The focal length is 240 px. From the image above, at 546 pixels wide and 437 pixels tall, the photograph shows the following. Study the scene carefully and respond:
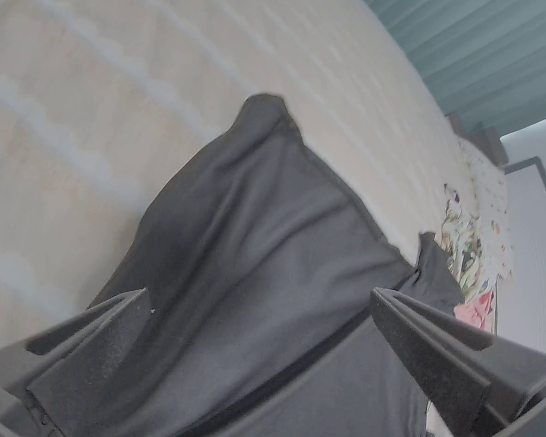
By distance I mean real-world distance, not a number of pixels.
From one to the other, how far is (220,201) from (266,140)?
73 mm

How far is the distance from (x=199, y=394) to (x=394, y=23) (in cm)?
161.4

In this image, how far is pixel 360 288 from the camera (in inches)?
9.92

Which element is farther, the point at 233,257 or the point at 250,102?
the point at 250,102

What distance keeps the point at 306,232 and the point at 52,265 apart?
187 mm

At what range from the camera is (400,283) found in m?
0.312

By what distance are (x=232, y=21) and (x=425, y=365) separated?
1.043 ft

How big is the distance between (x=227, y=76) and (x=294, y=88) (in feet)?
0.296

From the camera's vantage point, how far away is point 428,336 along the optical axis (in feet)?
0.201

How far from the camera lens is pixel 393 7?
0.903 meters

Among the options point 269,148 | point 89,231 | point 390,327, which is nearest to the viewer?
point 390,327

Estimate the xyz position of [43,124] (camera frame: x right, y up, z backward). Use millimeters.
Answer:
(-139, 51, -100)

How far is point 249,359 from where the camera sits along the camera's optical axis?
0.157 metres

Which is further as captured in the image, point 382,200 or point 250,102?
point 382,200

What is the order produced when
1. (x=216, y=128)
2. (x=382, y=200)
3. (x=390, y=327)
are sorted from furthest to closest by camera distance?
(x=382, y=200) > (x=216, y=128) > (x=390, y=327)

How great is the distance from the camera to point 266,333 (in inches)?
6.69

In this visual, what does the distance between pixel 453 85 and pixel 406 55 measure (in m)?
0.383

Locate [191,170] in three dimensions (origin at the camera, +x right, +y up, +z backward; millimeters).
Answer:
(-54, 31, -151)

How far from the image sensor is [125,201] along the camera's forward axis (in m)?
0.131

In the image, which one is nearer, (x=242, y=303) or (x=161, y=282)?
(x=161, y=282)

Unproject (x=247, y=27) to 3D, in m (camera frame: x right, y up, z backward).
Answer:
(-0.027, 0.221, -0.225)

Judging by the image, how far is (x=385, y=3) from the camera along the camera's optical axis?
898 mm

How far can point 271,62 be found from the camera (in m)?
0.238
